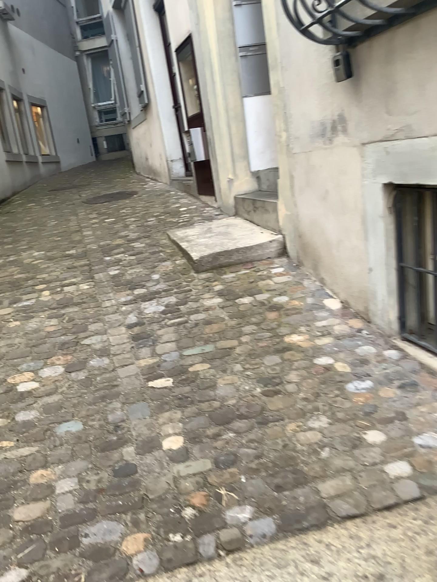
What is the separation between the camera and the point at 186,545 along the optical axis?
1390mm

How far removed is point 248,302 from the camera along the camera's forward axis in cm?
279

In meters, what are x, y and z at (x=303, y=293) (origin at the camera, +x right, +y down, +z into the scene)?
(0.50, 0.05, 2.82)

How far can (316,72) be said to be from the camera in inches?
98.4

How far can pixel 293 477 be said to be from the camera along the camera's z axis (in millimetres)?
1583

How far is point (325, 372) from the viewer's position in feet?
6.93

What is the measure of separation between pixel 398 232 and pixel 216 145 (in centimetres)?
259

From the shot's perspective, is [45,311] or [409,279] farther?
[45,311]

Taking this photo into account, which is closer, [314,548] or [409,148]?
[314,548]

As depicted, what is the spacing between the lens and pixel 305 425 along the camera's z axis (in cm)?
181

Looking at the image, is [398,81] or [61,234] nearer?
[398,81]

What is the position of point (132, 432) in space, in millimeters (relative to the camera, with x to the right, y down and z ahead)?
(-329, 569, 1868)

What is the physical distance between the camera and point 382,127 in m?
2.05

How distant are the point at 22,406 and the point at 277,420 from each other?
108 centimetres

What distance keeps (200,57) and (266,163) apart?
114 centimetres

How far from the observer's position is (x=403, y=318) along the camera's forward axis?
234 centimetres

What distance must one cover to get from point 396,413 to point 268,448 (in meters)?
0.51

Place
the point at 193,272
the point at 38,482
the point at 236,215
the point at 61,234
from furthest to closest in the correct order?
1. the point at 61,234
2. the point at 236,215
3. the point at 193,272
4. the point at 38,482

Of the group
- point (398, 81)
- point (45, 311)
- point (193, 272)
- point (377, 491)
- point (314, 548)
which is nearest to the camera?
point (314, 548)

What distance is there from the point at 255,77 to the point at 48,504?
3748 mm

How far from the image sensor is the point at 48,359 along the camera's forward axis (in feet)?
7.89

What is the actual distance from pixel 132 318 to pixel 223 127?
226cm

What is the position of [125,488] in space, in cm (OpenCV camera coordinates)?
(-31, 68, 161)
